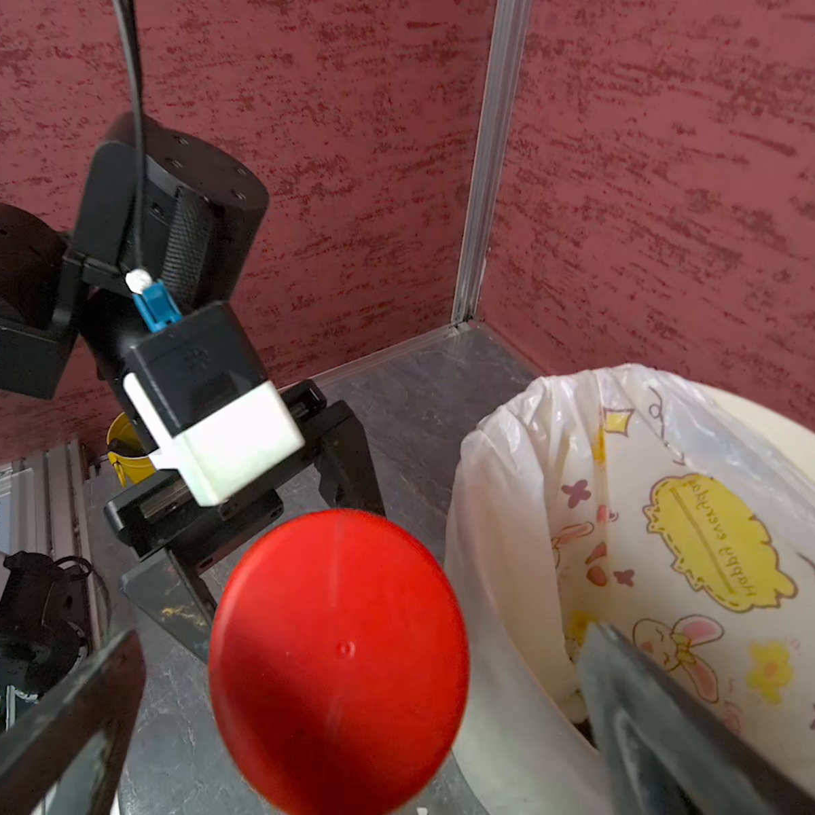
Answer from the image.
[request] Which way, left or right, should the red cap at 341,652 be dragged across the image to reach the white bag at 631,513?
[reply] Right
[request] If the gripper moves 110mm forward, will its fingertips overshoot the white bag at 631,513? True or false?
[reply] False
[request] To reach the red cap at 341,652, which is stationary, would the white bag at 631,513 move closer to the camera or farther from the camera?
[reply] Closer
